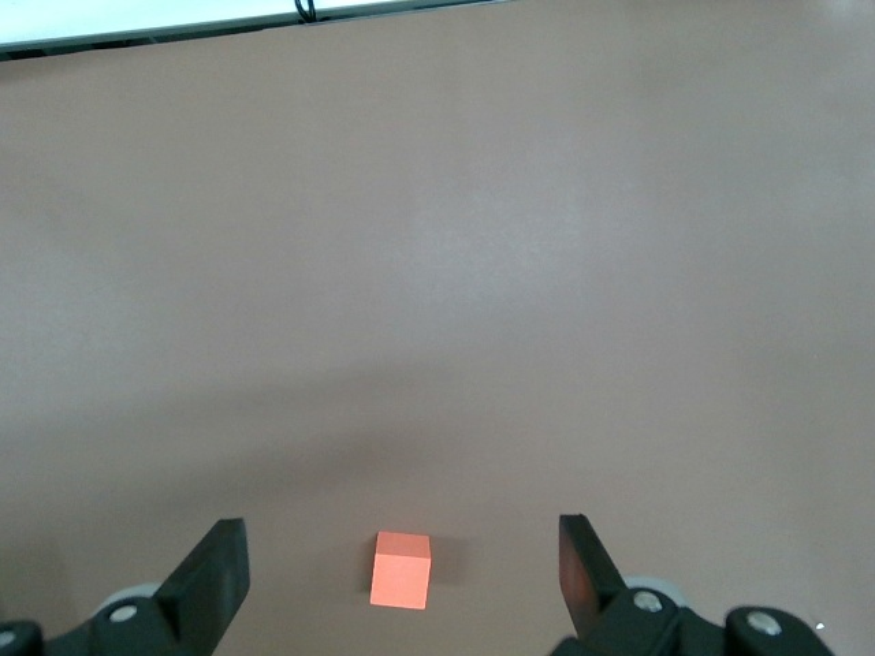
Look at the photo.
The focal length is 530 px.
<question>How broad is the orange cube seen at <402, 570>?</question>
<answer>2.5 inches</answer>
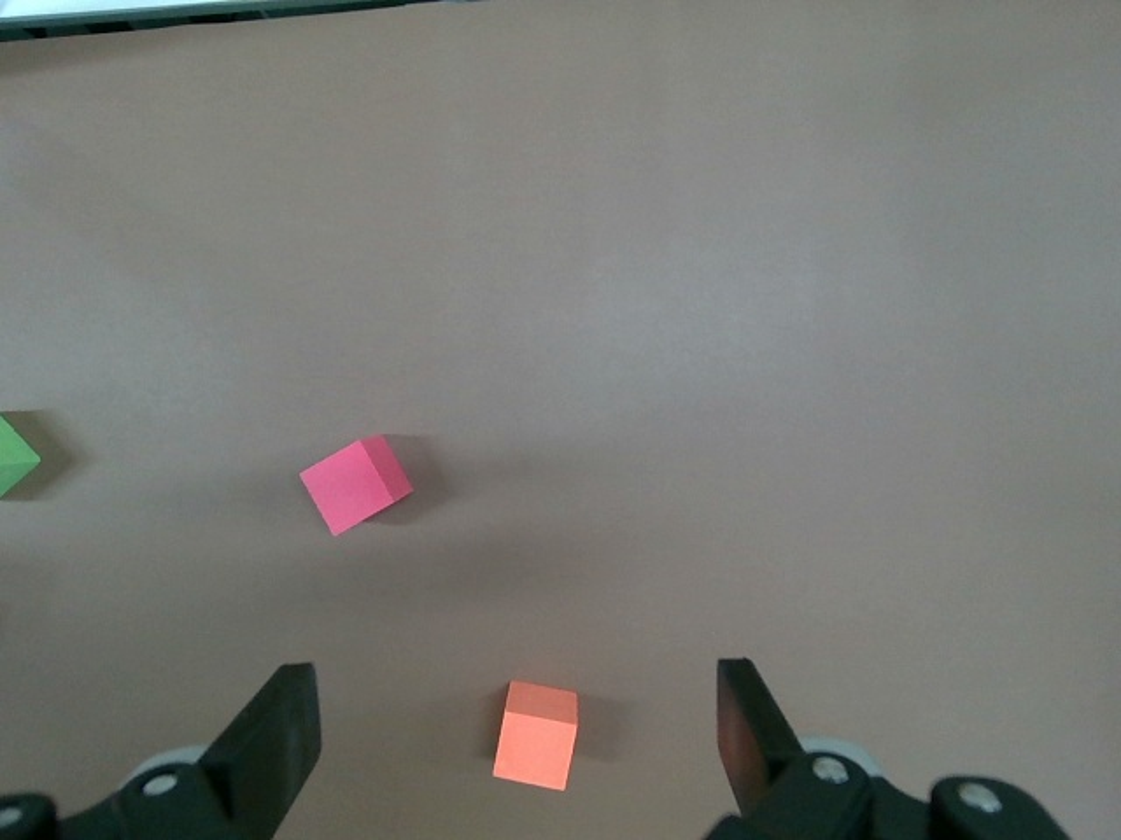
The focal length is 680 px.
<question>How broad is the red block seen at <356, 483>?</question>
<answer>3.0 inches</answer>
